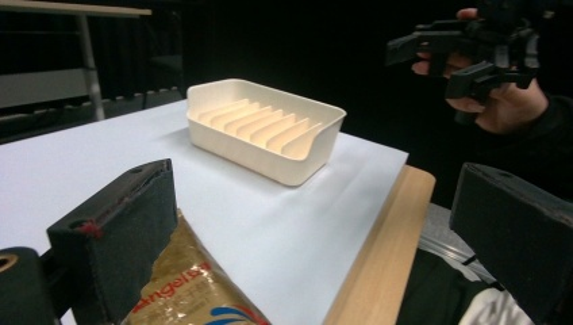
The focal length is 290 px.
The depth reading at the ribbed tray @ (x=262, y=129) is 43 centimeters.
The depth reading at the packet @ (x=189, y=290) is 23 centimeters.
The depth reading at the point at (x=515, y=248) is 7 centimeters.
